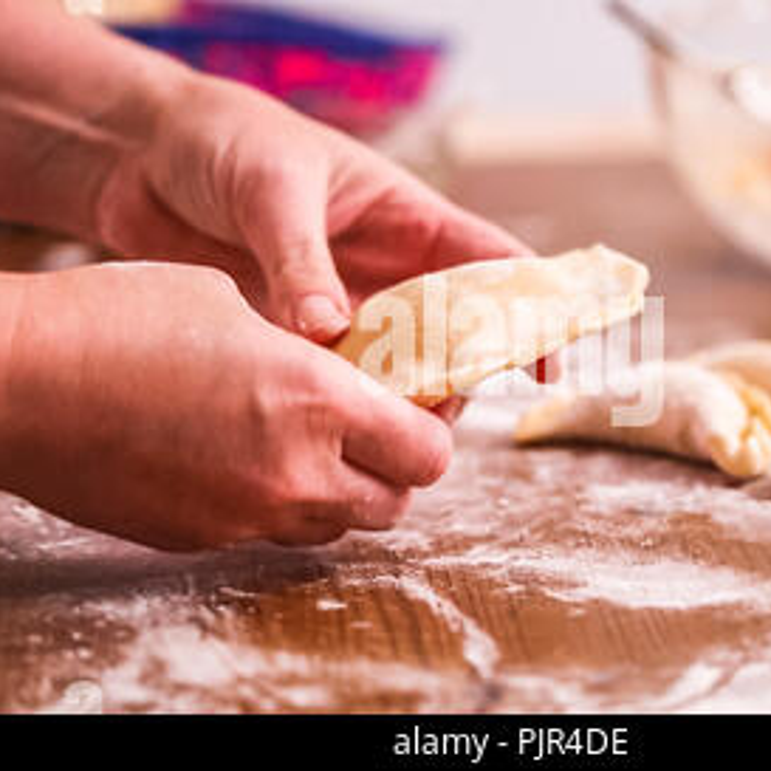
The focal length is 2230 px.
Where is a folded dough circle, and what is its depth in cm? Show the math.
Location: (489, 317)
Endpoints: (340, 354), (648, 275)
Apparent span = √((648 - 340)² + (354 - 275)²) = 318 px
True span ≈ 9.4 cm
Depth = focal length × true span / apparent span = 2230 × 9.4 / 318 = 65.9 cm
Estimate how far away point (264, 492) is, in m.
0.612
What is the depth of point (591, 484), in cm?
71.2
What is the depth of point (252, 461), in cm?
60.9
